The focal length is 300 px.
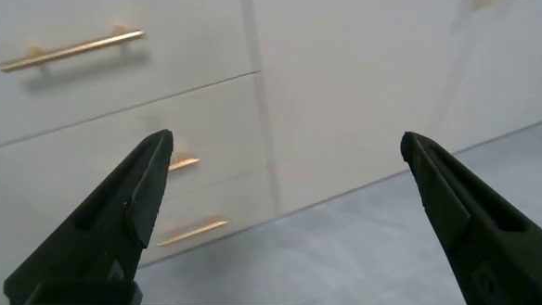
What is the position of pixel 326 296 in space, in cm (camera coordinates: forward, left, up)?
(78.8, -14.1, -37.0)

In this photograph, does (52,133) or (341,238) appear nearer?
(52,133)

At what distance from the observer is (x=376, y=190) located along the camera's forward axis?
37.29 inches

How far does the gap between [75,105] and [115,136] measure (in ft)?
0.245

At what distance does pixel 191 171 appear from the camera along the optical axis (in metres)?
0.576

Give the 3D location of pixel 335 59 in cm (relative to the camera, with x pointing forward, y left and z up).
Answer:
(55.0, -11.6, 16.9)

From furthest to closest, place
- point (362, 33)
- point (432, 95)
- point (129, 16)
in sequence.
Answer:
point (432, 95), point (362, 33), point (129, 16)

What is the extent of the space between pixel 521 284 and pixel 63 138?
524 mm

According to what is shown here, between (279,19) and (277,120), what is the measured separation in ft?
0.615

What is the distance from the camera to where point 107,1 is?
0.351m

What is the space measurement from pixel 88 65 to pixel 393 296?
0.821m

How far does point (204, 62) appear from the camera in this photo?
454mm

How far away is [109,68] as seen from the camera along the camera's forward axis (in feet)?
1.320

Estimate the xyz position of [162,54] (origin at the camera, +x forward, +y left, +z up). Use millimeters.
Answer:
(419, 152, 138)

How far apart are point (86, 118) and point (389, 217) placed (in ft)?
2.646

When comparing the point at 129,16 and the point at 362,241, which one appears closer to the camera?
the point at 129,16

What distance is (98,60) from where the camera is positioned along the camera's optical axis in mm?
391

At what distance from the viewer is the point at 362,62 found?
0.575 meters

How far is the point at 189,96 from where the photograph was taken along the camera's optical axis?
479 millimetres

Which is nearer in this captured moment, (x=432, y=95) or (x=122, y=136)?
(x=122, y=136)

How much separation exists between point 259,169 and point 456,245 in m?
0.557

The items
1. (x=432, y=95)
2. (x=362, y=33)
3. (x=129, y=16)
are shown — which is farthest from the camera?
(x=432, y=95)

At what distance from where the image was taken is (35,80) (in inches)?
14.85
